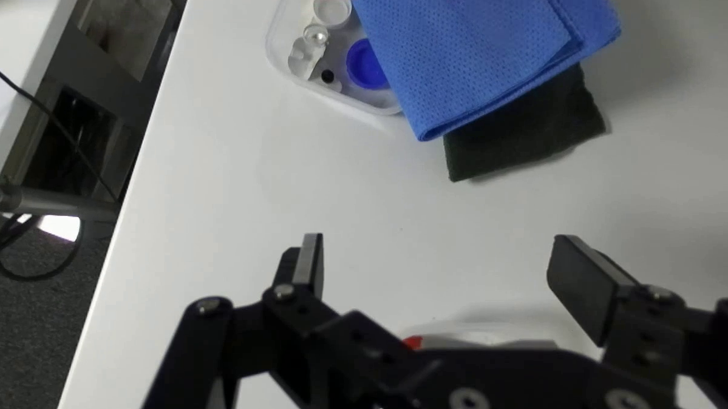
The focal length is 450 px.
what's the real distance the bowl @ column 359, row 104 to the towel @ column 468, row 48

3.8 inches

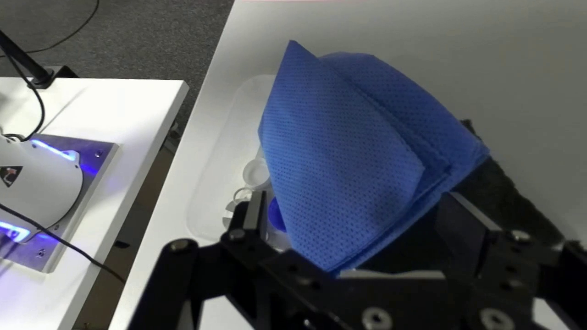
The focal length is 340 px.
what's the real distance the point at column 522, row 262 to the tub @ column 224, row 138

12.2 inches

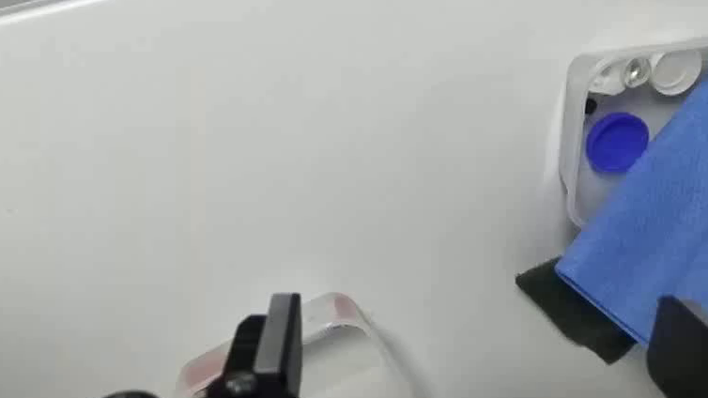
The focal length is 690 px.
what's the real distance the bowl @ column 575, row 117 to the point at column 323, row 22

6.4 inches

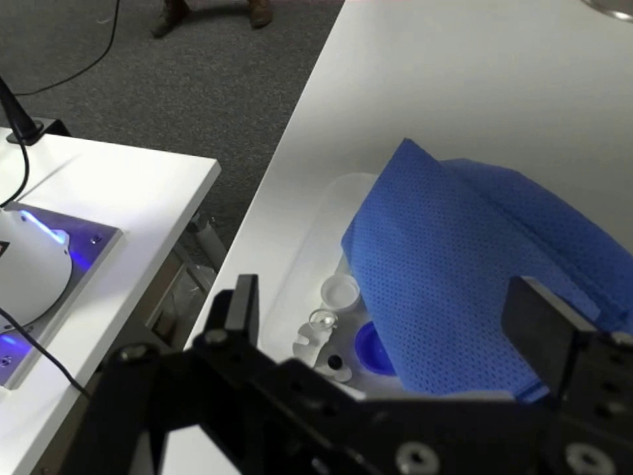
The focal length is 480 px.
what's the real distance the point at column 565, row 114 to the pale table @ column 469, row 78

4.2 inches

